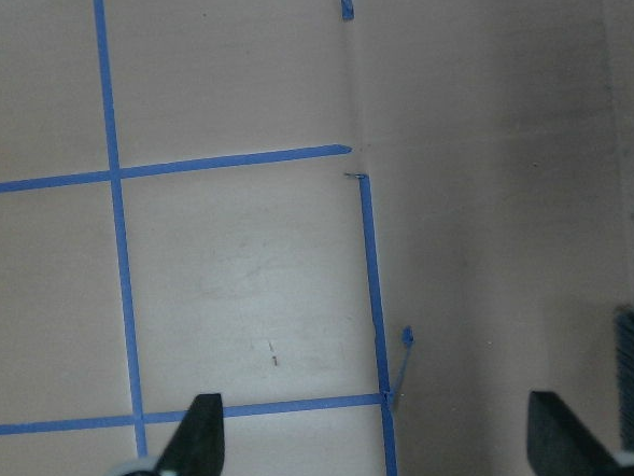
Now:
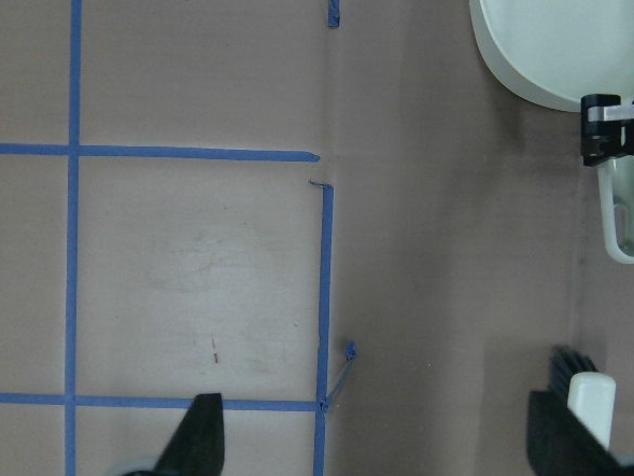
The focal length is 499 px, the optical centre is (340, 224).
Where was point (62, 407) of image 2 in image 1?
[132, 427]
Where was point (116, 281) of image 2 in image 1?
[170, 296]
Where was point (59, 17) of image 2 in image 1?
[87, 51]
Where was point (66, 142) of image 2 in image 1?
[107, 168]
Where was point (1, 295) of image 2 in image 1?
[62, 323]
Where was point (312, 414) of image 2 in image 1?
[377, 406]
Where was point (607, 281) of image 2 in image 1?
out of view
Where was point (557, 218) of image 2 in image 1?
[600, 176]
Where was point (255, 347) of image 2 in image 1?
[312, 345]
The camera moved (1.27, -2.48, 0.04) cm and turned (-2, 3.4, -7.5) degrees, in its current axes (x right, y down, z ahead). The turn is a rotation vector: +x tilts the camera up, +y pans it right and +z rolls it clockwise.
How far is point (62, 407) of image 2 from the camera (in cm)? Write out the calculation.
Match in image 1: (132, 427)
Lens distortion: small
Without the rotation = (132, 427) rotated by (2, -3.4, 7.5) degrees = (75, 381)
Disparity in y = 381 - 407 = -26 px
Pixels from centre = 381 - 224 = 157 px
Depth = (focal length * move down - pixels from centre * move ahead) / disparity = (499 * (-2.48) - 157 * 0.04) / (-26) = (-1237.52 - 6.28) / (-26) = -1243.8 / (-26) = 47.8 cm
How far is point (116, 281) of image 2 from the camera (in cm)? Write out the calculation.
Match in image 1: (170, 296)
Lens distortion: small
Without the rotation = (170, 296) rotated by (2, -3.4, 7.5) degrees = (130, 255)
Disparity in y = 255 - 281 = -26 px
Pixels from centre = 255 - 224 = 31 px
Depth = (focal length * move down - pixels from centre * move ahead) / disparity = (499 * (-2.48) - 31 * 0.04) / (-26) = (-1237.52 - 1.24) / (-26) = -1238.76 / (-26) = 47.6 cm
